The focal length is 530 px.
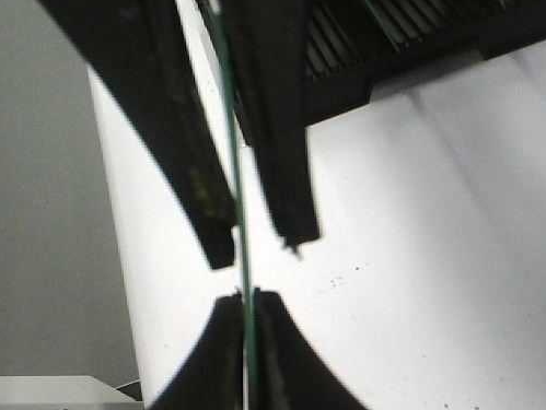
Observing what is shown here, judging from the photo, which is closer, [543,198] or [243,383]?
[243,383]

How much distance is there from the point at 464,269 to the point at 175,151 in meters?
0.24

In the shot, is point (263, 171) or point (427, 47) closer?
point (263, 171)

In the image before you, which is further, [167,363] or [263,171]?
[167,363]

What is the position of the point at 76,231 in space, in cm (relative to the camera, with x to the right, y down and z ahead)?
(-40.6, 5.4, 109.2)

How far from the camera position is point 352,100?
359 millimetres

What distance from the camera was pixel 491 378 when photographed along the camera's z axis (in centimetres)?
26.5

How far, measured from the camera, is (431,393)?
0.873 ft

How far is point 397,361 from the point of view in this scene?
27.5cm

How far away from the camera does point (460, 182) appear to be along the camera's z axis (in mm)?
315

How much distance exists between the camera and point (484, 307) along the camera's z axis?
0.28m

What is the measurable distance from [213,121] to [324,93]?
8.1 cm

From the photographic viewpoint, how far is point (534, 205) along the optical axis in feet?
0.99

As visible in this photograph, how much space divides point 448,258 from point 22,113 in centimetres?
124.3

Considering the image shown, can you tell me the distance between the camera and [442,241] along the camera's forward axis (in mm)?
301

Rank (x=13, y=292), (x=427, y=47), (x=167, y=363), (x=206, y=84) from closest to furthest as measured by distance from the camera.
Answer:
(x=167, y=363), (x=427, y=47), (x=206, y=84), (x=13, y=292)

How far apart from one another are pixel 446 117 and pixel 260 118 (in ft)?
0.91

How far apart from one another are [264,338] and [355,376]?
0.20 m

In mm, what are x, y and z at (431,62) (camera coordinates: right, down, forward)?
(104, -94, 358)

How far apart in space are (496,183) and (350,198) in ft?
0.27

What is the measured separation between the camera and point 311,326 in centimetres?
29.2

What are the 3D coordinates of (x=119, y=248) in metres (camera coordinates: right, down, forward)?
(-0.098, 0.028, 0.339)

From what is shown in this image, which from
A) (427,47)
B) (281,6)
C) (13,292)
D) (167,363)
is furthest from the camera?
(13,292)
